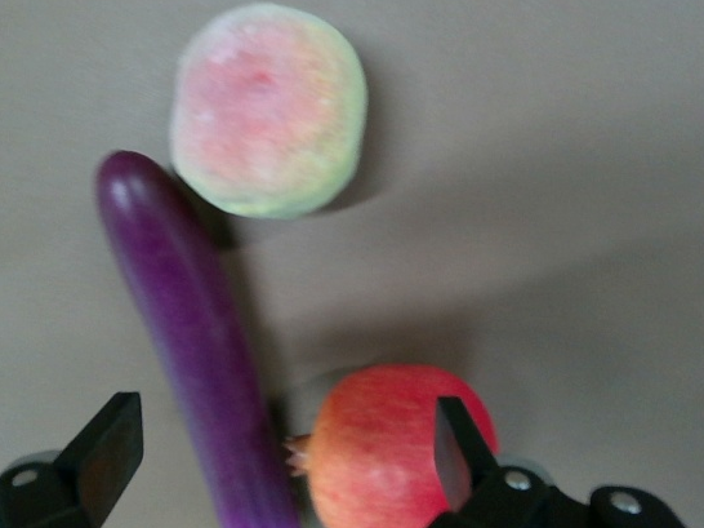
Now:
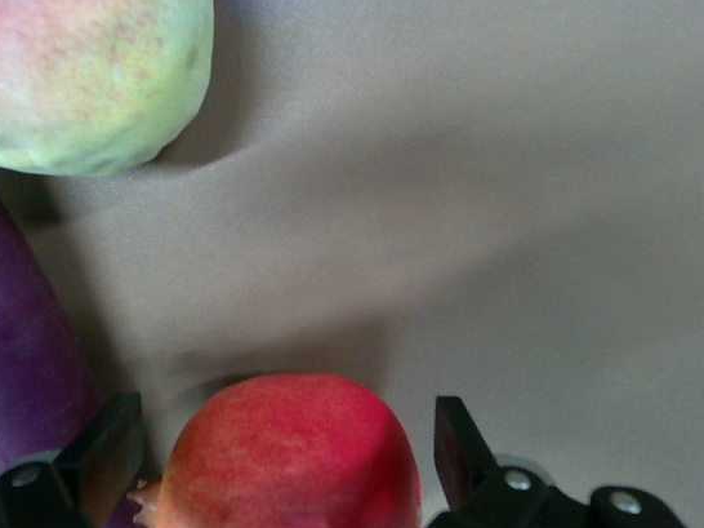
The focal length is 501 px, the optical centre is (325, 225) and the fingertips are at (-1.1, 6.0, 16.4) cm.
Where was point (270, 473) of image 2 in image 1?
[398, 425]
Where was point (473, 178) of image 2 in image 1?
[537, 218]
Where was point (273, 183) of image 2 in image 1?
[392, 223]
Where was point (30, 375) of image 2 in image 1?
[221, 353]
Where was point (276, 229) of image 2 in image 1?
[391, 255]
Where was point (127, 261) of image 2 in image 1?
[279, 276]
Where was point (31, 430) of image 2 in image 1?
[222, 391]
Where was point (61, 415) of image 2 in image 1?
[239, 382]
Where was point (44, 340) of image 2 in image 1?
[230, 331]
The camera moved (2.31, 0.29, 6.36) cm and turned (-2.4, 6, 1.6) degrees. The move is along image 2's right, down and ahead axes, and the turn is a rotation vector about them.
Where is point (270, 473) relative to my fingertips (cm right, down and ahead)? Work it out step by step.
Same point in image 1: (398, 425)
Lens distortion: small
Corrected for the turn = (398, 425) rotated by (2.4, -6, -1.6) degrees = (349, 398)
Shift in x = 349 - 270 = 79 px
Pixels from centre = 349 - 325 = 24 px
Depth = (focal length · move right - pixels from centre · move ahead) / shift = (501 · 2.31 - 24 · 6.36) / 79 = (1157.31 - 152.64) / 79 = 1004.67 / 79 = 12.7 cm
Right of the camera = (x - centre x) · depth / focal length = (270 - 325) · 12.7 / 501 = -1.4 cm
Down from the camera = (y - centre y) · depth / focal length = (473 - 225) · 12.7 / 501 = 6.3 cm
From the fingertips = (right, down, depth) - fingertips = (-1.4, 6.3, 12.7) - (-1.1, 6.0, 16.4) = (-0.3, 0.3, -3.7) cm
Would closing now pinch that exact spot? maybe
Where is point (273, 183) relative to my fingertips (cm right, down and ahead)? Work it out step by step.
Same point in image 1: (392, 223)
Lens distortion: small
Corrected for the turn = (392, 223) rotated by (2.4, -6, -1.6) degrees = (339, 201)
Shift in x = 339 - 273 = 66 px
Pixels from centre = 339 - 325 = 14 px
Depth = (focal length · move right - pixels from centre · move ahead) / shift = (501 · 2.31 - 14 · 6.36) / 66 = (1157.31 - 89.04) / 66 = 1068.27 / 66 = 16.2 cm
Right of the camera = (x - centre x) · depth / focal length = (273 - 325) · 16.2 / 501 = -1.7 cm
Down from the camera = (y - centre y) · depth / focal length = (183 - 225) · 16.2 / 501 = -1.4 cm
From the fingertips = (right, down, depth) - fingertips = (-1.7, -1.4, 16.2) - (-1.1, 6.0, 16.4) = (-0.6, -7.4, -0.2) cm
Would closing now pinch that exact spot? no
